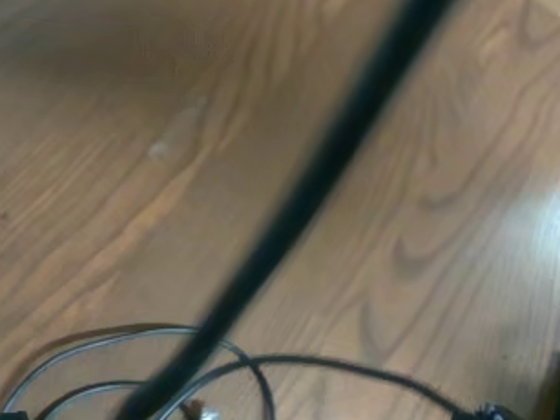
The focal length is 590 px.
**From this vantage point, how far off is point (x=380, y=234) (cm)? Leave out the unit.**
56.3

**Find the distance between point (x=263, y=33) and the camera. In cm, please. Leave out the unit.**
61.7

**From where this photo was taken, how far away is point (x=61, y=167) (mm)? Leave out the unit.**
475

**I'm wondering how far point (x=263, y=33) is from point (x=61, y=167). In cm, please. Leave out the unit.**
26.0

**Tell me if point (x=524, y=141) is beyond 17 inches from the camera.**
yes

